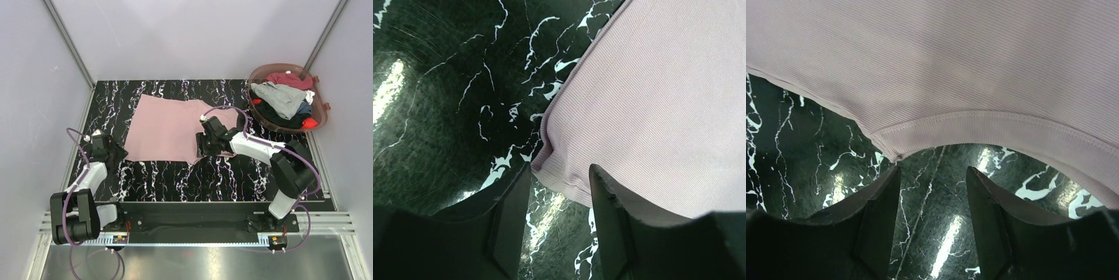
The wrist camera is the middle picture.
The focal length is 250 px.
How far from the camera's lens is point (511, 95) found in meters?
0.157

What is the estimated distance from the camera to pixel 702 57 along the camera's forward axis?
0.710ft

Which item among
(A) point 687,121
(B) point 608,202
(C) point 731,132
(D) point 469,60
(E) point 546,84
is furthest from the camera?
(C) point 731,132

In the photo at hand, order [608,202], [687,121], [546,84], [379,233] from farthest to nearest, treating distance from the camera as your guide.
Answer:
[687,121], [546,84], [608,202], [379,233]

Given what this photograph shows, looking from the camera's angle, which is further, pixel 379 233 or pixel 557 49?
pixel 557 49

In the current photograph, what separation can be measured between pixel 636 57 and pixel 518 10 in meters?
0.095

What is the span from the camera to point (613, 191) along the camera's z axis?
0.097m

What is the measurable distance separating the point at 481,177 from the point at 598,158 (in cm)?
9.0

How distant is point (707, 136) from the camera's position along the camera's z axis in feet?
0.800

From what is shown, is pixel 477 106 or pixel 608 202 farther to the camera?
pixel 477 106

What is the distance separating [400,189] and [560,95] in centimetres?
11.5

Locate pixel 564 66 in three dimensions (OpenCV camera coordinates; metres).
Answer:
(0.003, -0.050, 0.167)

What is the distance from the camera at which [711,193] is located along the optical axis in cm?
26.8

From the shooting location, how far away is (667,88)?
20.8 cm

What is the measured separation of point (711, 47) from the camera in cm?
21.8

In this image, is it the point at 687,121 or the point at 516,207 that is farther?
the point at 687,121

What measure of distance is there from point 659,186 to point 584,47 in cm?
14.7

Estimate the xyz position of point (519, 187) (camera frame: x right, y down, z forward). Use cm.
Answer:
(-1.9, 2.3, 11.7)

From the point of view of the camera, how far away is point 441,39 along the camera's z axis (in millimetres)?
135

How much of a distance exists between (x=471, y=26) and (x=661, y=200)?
21.8 cm

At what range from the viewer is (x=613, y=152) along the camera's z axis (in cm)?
19.9

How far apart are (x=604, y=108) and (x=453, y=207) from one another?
135 millimetres

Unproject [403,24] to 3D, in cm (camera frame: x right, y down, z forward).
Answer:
(-8.1, -6.0, 12.6)
